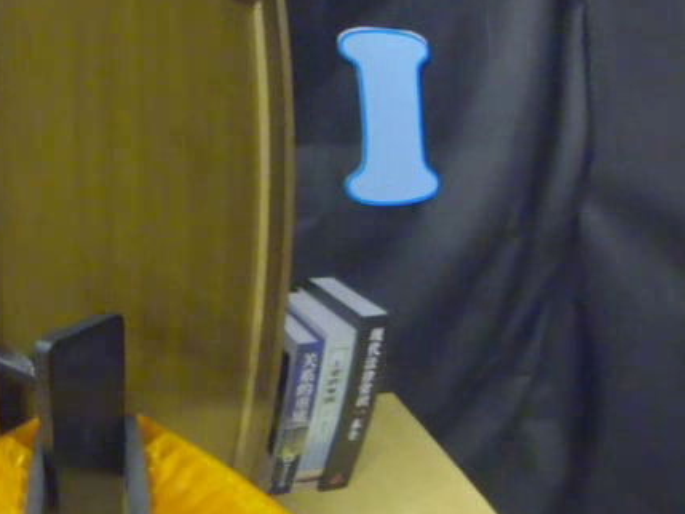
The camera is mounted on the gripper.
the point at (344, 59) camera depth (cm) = 69.1
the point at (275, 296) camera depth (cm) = 35.9
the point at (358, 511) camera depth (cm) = 56.6
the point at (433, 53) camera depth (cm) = 73.4
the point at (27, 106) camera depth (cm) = 13.9
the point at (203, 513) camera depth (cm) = 9.8
